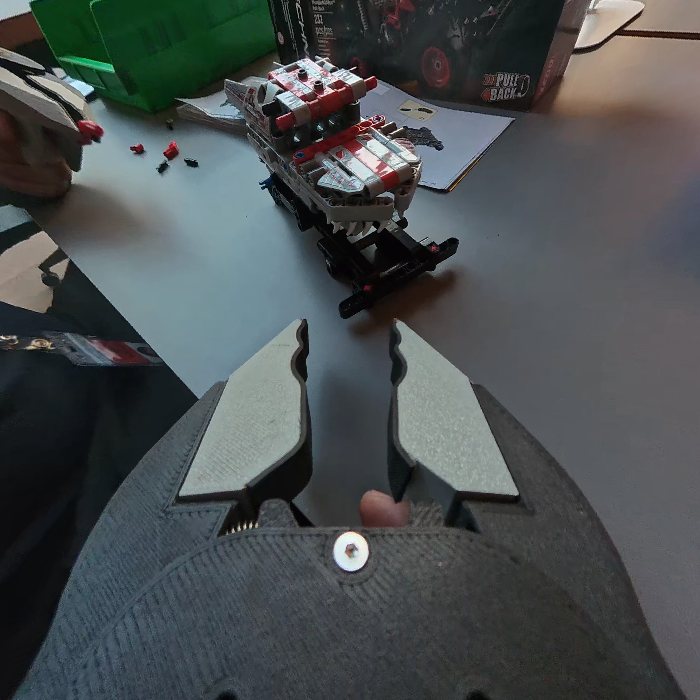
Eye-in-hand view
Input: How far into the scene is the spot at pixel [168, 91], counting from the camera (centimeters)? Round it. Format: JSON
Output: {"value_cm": 40}
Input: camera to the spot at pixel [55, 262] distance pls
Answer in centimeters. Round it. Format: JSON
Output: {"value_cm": 138}
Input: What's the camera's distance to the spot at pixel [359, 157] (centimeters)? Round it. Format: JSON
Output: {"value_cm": 14}
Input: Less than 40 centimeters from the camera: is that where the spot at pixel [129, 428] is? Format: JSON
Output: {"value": true}
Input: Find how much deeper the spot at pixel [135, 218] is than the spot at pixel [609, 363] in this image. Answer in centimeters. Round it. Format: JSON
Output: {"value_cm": 13}
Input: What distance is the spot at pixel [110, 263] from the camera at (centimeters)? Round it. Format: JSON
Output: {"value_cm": 24}
